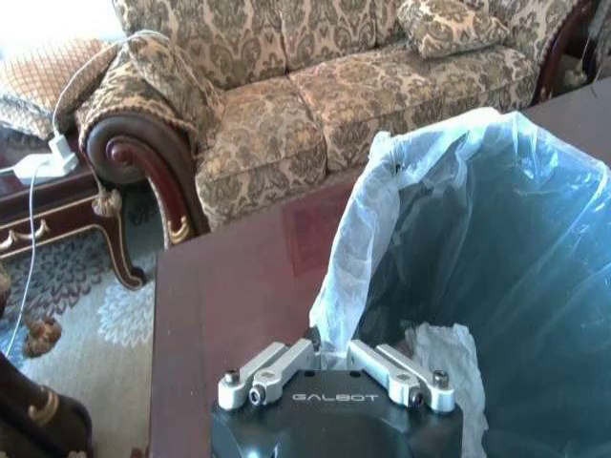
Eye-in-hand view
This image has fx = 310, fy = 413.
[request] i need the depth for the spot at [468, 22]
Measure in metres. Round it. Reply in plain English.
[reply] Looking through the camera, the spot at [468, 22] is about 1.5 meters away.
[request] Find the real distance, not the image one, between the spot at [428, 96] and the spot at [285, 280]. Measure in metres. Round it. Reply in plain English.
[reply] The vector from the spot at [428, 96] to the spot at [285, 280] has a length of 1.0 meters.
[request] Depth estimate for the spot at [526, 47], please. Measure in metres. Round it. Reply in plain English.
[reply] The z-distance from the camera to the spot at [526, 47] is 1.5 meters.
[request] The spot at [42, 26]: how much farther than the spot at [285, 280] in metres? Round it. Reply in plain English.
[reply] The spot at [42, 26] is more remote from the camera than the spot at [285, 280] by 0.8 meters.
